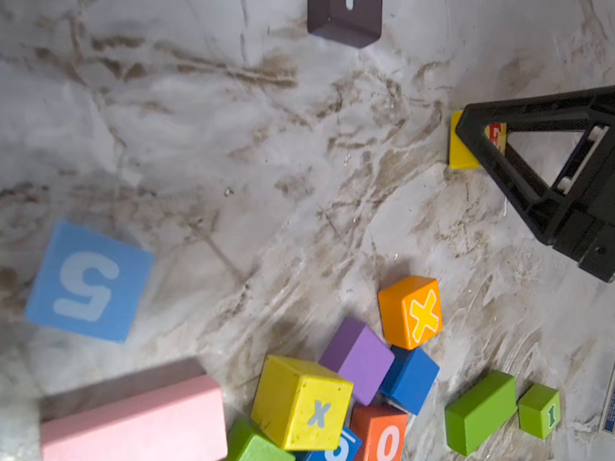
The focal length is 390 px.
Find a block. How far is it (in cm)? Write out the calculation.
Position in the image: (92, 277)
Edge pixels: (72, 331), (106, 237)
Span in pixels = √((106 − 72)² + (331 − 237)²) = 100 px
Physical span ≈ 3.0 cm
Distance from the camera = focal length × physical span / span in pixels = 390 × 3.0 / 100 = 11.7 cm
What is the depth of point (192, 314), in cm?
16.0
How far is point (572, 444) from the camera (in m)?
0.402
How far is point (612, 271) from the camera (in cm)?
15.7
